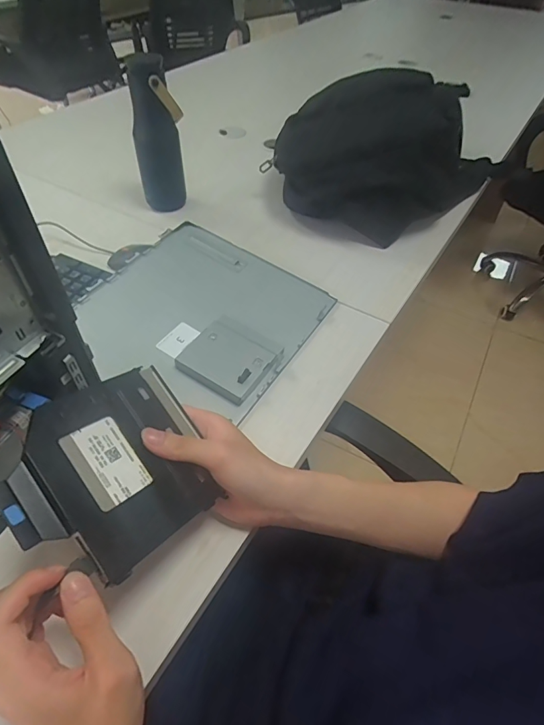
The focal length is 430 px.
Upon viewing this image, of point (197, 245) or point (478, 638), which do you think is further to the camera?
point (197, 245)

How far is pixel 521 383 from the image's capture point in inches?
58.29

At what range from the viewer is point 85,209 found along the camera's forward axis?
749mm

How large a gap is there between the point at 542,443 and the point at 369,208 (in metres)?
1.112

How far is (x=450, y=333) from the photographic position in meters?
1.646

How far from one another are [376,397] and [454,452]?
299 millimetres

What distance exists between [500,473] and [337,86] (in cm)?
119.6

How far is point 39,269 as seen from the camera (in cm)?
33.5

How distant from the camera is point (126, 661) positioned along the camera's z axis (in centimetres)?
25.5

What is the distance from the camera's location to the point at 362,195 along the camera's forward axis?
66.7 cm

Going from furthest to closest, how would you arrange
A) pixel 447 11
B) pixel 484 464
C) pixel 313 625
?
1. pixel 447 11
2. pixel 484 464
3. pixel 313 625

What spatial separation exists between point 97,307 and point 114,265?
113 millimetres

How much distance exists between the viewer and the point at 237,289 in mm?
571

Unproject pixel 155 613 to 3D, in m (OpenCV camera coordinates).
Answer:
(-0.094, 0.203, 0.344)

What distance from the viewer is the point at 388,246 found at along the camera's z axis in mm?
691

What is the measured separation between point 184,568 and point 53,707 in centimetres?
14.2

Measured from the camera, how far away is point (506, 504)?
0.385m

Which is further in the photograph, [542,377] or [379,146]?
[542,377]

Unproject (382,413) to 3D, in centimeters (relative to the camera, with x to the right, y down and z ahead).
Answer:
(36.8, 16.9, 142.1)

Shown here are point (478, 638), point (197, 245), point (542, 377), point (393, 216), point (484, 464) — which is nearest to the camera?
point (478, 638)

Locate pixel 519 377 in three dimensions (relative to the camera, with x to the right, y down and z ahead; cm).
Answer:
(87.1, 5.3, 149.8)

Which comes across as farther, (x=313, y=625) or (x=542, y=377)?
(x=542, y=377)

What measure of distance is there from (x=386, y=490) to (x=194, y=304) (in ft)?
1.066
